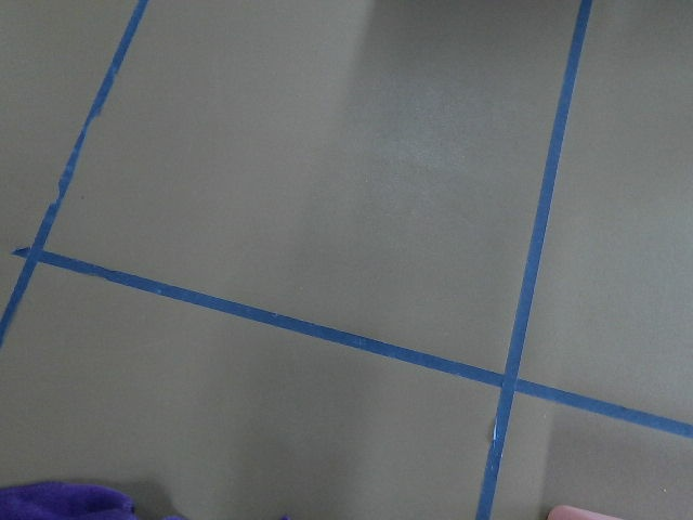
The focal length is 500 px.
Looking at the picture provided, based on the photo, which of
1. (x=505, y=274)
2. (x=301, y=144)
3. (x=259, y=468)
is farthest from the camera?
(x=301, y=144)

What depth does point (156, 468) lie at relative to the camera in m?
0.378

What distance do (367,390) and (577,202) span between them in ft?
0.771

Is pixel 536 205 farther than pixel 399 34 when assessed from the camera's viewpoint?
No

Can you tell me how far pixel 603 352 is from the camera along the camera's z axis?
1.289 ft

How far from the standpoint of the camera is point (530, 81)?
1.465ft

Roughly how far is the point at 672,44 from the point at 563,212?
198 mm

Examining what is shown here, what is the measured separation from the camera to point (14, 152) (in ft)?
1.434

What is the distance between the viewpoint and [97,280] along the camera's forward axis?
411 millimetres

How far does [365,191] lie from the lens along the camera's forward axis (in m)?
0.426

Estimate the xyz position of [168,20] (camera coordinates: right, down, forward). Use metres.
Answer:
(-0.167, -0.222, 0.465)

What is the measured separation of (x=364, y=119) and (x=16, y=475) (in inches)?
15.59

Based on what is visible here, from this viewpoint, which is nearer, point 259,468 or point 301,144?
point 259,468

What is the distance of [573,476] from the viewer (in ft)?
1.223

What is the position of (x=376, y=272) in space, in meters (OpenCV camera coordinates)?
(0.023, 0.011, 0.410)

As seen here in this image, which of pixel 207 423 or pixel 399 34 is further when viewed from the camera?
pixel 399 34

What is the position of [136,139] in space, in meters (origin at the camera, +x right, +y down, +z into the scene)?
(-0.185, -0.104, 0.438)

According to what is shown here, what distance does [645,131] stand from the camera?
43.5cm

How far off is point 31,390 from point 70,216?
0.472 feet

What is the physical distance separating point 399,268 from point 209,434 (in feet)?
0.645

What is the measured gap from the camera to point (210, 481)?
0.375m

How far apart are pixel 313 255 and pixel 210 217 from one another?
0.306 ft

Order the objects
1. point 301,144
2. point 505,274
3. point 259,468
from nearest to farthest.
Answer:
point 259,468
point 505,274
point 301,144
